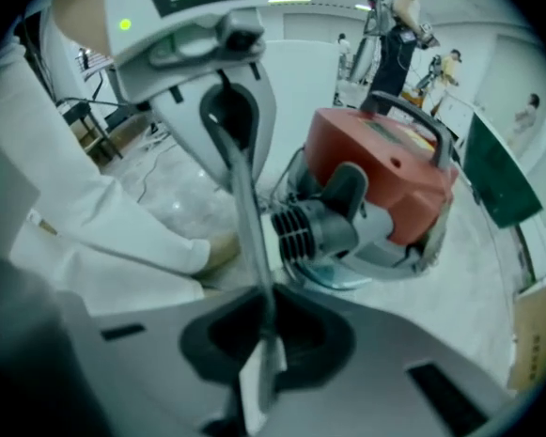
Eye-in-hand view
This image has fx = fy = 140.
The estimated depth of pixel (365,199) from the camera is 11.9 centimetres.
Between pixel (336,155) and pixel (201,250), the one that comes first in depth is pixel (336,155).
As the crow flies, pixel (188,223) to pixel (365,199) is 67.4 centimetres.
